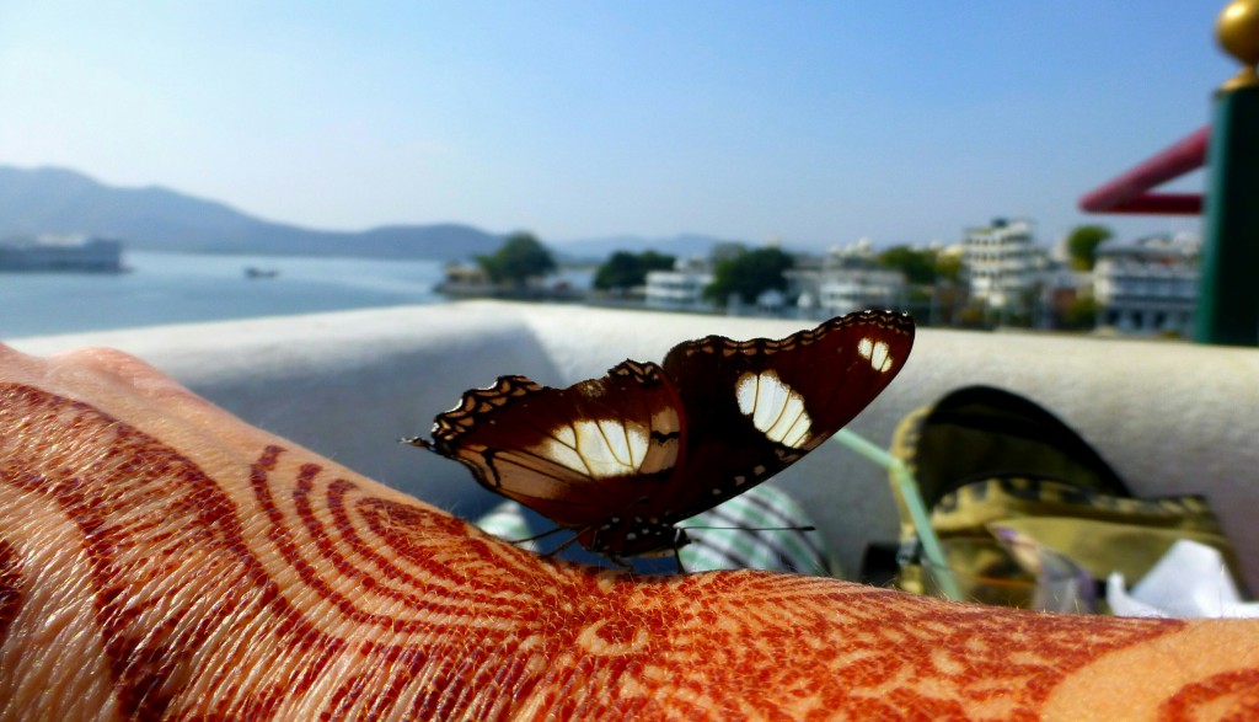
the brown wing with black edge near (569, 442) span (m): 0.031
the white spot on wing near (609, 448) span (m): 0.015
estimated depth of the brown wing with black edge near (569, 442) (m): 0.111
